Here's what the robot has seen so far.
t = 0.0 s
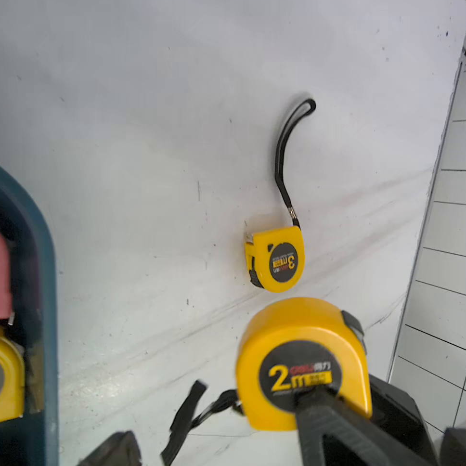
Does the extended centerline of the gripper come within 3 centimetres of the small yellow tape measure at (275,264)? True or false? False.
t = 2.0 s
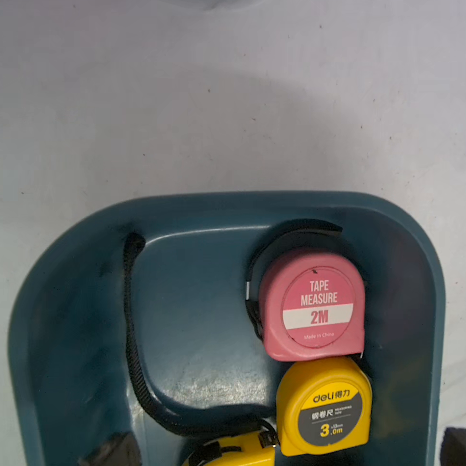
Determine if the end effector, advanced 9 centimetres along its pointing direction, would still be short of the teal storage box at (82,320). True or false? False.
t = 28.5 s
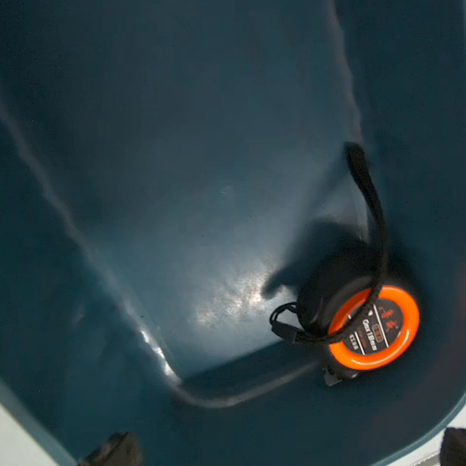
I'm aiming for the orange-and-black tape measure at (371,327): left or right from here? Right.
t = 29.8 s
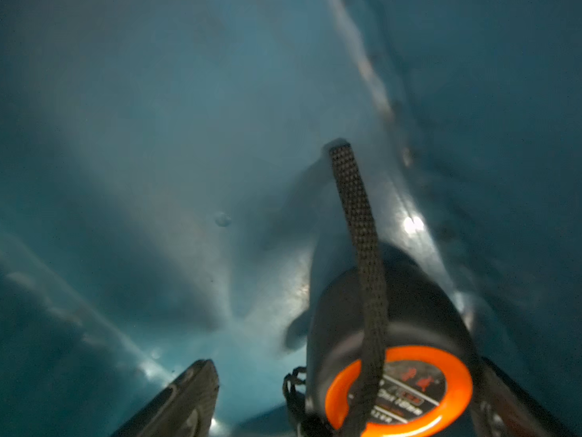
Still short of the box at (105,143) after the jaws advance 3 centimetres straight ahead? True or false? False.
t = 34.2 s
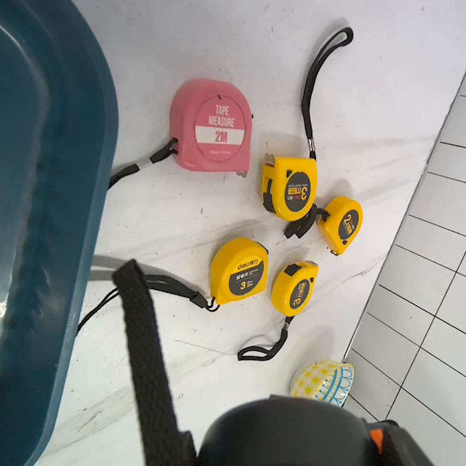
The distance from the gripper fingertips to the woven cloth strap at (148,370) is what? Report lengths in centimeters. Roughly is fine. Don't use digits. Five centimetres.
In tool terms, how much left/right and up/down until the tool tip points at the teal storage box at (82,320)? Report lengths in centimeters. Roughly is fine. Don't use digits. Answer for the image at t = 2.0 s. Left eight centimetres, up one centimetre.
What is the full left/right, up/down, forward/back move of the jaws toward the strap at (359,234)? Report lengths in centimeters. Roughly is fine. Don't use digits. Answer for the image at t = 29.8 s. Right one centimetre, up five centimetres, forward one centimetre.
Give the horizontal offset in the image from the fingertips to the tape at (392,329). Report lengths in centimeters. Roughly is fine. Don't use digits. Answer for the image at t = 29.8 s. Right two centimetres.
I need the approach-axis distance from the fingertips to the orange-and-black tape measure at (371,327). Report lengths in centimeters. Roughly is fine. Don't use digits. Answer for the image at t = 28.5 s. Six centimetres.
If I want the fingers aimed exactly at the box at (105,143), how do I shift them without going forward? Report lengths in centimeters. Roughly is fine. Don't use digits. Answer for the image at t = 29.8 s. Left seven centimetres, up seven centimetres.
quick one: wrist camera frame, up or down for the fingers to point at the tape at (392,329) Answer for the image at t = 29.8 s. Up.
